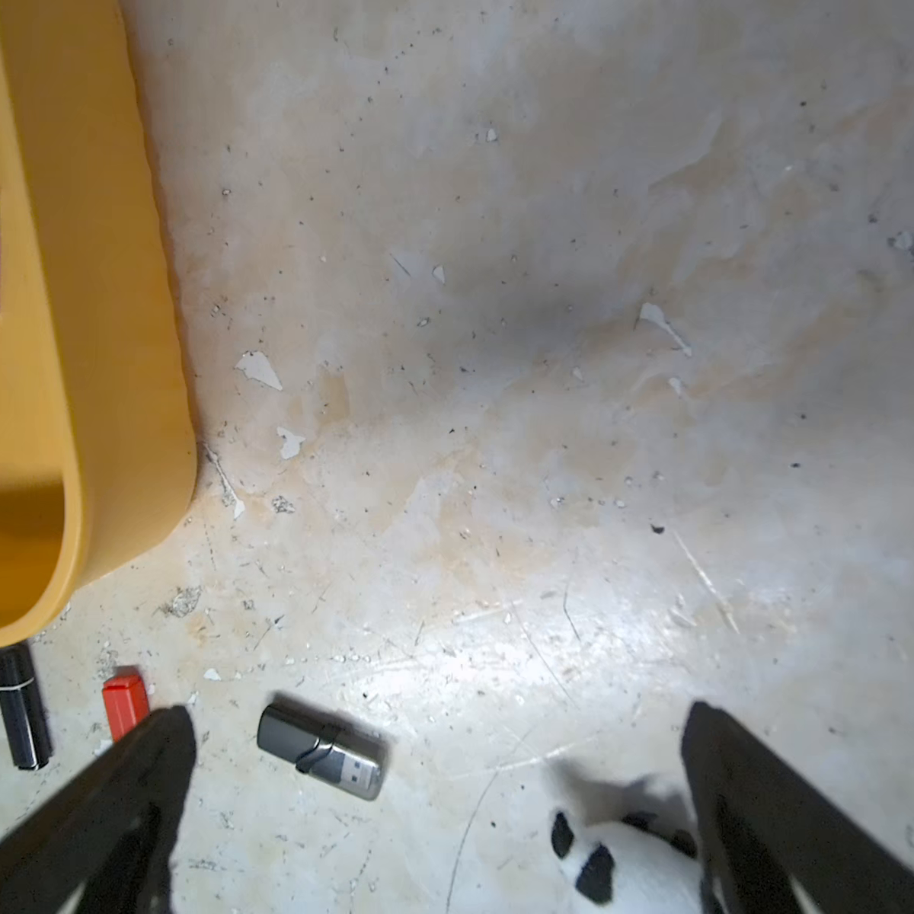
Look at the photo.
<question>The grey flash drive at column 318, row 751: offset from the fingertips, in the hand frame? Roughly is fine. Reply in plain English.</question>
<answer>The fingertips need to go 2 inches left, 4 inches down and 3 inches forward.</answer>
